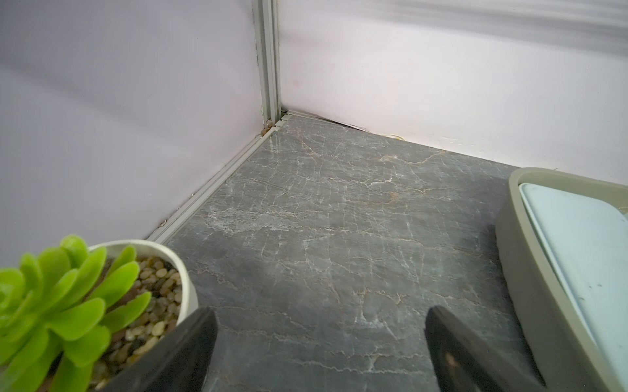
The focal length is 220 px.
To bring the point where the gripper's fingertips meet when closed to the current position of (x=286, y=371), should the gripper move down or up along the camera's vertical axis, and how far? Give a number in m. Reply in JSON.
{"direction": "down", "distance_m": 0.073}

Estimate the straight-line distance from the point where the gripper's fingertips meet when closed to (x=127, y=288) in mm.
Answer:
85

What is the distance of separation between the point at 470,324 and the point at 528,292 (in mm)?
53

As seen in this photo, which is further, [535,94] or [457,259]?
[535,94]

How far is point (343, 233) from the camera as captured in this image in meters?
0.255

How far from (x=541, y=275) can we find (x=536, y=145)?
0.316 meters

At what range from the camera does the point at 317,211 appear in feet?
0.908

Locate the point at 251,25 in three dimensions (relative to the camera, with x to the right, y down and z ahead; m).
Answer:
(-0.102, -0.251, 0.351)

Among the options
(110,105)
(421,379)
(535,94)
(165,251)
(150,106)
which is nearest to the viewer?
(165,251)

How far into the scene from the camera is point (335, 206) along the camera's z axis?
286mm

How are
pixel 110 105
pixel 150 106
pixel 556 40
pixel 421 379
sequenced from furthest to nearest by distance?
pixel 556 40 → pixel 150 106 → pixel 110 105 → pixel 421 379

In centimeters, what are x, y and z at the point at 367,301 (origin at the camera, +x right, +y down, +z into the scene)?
(4.8, 9.3, 20.2)

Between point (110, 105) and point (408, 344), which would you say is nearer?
point (408, 344)

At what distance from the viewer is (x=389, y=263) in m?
0.231

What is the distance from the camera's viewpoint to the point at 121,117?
21.9 cm

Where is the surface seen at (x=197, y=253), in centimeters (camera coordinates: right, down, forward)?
(-12.2, 5.8, 22.7)

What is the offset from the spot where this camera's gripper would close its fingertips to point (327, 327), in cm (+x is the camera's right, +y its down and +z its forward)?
(1.0, 5.6, 9.0)

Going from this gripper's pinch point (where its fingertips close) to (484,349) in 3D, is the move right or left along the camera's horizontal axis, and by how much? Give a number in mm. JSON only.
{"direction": "right", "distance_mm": 54}

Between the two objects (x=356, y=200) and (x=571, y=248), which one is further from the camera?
(x=356, y=200)

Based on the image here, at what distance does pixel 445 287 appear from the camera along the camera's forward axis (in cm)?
21.5

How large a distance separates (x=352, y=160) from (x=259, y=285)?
0.231 metres

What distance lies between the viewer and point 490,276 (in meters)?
0.227

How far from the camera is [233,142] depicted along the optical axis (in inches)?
14.79

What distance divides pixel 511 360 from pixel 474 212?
0.163 metres

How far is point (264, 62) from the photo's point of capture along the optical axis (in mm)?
388

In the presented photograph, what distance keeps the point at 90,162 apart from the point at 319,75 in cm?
34.7

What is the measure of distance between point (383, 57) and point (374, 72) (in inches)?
0.92
